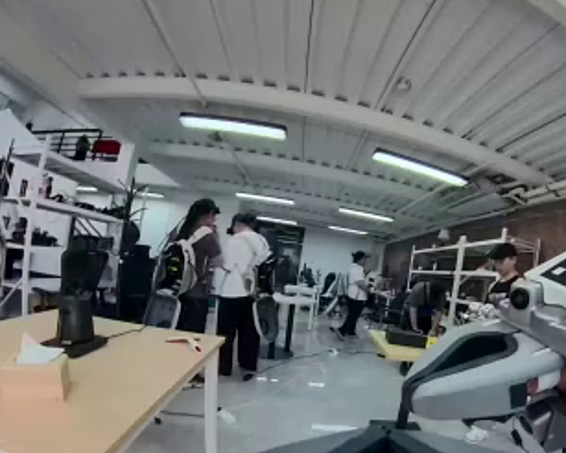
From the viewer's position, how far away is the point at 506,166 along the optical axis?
261.3cm

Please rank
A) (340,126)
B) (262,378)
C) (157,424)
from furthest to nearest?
(340,126) → (262,378) → (157,424)

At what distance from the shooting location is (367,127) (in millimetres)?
2818

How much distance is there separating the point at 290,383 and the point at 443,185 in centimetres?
366.7

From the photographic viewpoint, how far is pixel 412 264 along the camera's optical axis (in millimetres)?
4906

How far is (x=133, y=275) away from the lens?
2.94m

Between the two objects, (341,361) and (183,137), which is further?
(183,137)

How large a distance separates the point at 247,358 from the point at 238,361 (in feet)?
0.58

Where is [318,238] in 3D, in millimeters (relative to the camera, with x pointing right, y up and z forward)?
(680, -227, 5607)

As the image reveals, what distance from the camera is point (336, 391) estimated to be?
91.82 inches

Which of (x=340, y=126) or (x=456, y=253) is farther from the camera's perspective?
(x=456, y=253)

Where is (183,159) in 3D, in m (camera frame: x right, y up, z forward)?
(-1.843, 1.253, 5.461)

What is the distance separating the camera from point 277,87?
9.515ft

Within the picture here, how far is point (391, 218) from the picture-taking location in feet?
17.25

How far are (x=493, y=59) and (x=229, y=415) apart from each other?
10.788ft

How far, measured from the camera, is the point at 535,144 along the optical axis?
2.22 meters

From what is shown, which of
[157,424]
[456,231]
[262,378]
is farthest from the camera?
[456,231]

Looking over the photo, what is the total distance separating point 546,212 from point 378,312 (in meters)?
3.53

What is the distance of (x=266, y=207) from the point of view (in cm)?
615.0

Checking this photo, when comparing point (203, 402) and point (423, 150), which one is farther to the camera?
point (423, 150)

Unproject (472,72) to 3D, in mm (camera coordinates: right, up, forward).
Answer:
(1362, 1329, 1822)

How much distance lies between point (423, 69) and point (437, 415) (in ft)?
8.49

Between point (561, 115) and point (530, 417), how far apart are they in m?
2.95
